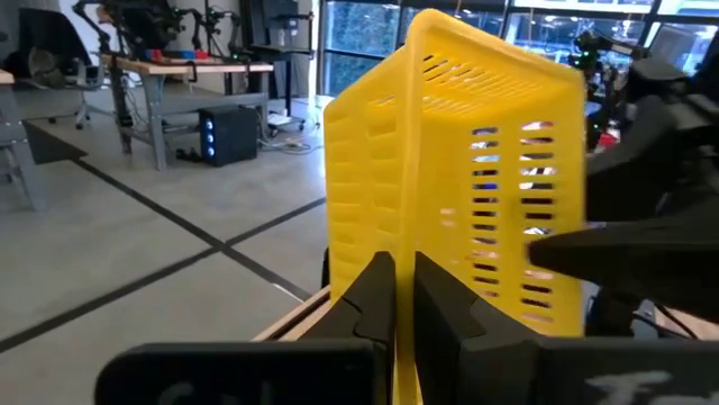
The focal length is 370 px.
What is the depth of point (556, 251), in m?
0.154
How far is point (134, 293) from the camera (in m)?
1.777
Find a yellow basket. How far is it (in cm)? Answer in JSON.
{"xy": [455, 125], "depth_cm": 18.5}
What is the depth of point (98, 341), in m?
1.498
